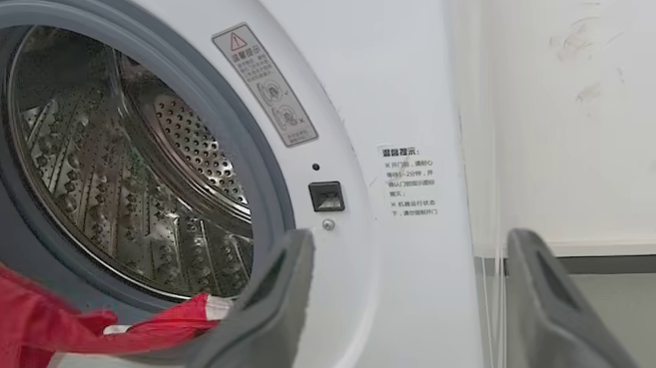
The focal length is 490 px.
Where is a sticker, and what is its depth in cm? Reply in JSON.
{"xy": [239, 45], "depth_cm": 30.5}
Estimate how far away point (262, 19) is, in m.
0.292
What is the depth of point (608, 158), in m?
0.895
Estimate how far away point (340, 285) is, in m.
0.383
